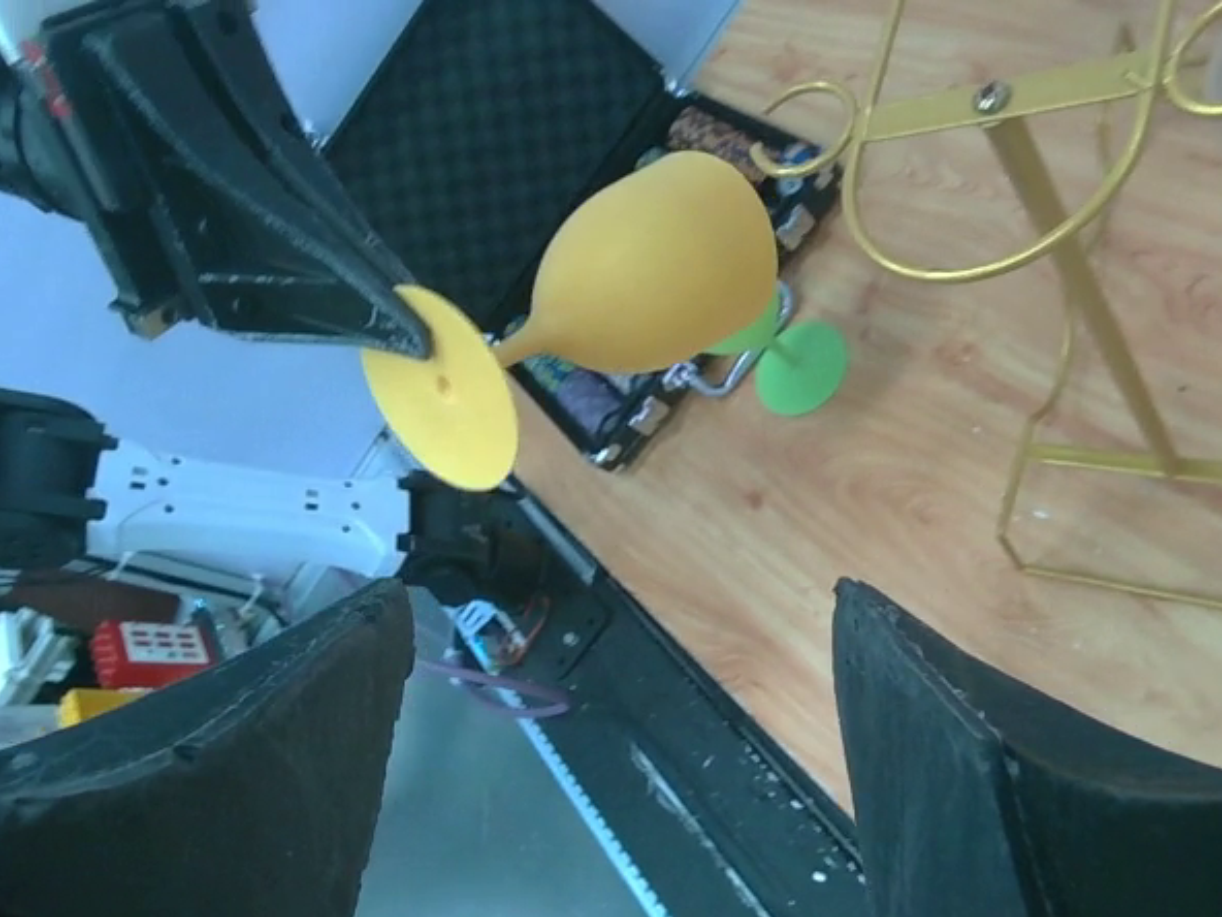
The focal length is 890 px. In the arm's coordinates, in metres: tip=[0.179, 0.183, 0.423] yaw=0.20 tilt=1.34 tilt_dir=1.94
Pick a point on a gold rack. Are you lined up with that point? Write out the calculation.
Gold rack: at (1140, 77)
Spot straight below the gripper: (1099, 785)
Error right in the image: about 0.094 m
Error up in the image: about 0.127 m
Image right, in the arm's axes = (cos(yaw), sin(yaw)) = (cos(0.20), sin(0.20)) = (0.980, 0.199)
Image up, in the arm's axes = (-sin(yaw), cos(yaw)) = (-0.199, 0.980)
Move = error right * image right + error up * image up = 0.094 * (0.980, 0.199) + 0.127 * (-0.199, 0.980) = (0.067, 0.143) m
Target = tip + move = (0.179, 0.183) + (0.067, 0.143) = (0.246, 0.326) m
Length of the move = sqrt(0.067^2 + 0.143^2) = 0.158 m
Lined up (within 0.02 m)? 0.158 >= 0.02, so no
